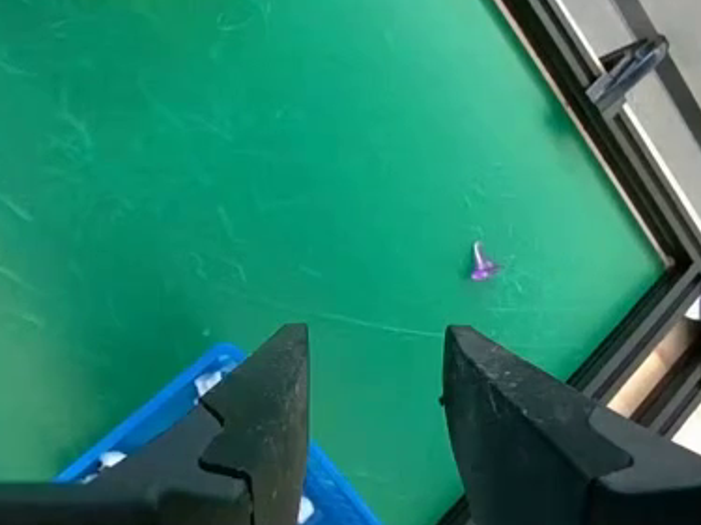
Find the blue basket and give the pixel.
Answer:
(159, 428)

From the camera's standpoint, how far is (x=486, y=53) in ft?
1.274

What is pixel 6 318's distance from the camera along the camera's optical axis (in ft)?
0.929

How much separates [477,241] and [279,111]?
0.469 ft

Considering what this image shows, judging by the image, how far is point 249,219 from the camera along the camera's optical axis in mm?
328

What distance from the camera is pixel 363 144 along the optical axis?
13.96 inches

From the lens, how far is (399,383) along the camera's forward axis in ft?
1.163

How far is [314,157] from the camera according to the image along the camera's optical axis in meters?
0.344

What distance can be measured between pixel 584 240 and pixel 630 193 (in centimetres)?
4.9

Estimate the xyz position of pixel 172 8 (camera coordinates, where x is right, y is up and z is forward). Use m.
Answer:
(-0.094, 0.135, 0.319)

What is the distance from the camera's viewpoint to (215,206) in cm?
32.2

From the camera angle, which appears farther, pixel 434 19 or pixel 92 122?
pixel 434 19

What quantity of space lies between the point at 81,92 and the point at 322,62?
131mm

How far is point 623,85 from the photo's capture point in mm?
388

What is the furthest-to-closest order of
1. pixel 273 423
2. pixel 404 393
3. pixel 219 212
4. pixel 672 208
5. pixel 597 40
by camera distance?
pixel 597 40 → pixel 672 208 → pixel 404 393 → pixel 219 212 → pixel 273 423

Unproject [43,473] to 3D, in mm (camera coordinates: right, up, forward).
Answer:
(-145, -100, 285)

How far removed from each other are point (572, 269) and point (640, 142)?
0.311ft

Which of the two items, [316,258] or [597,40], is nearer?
[316,258]
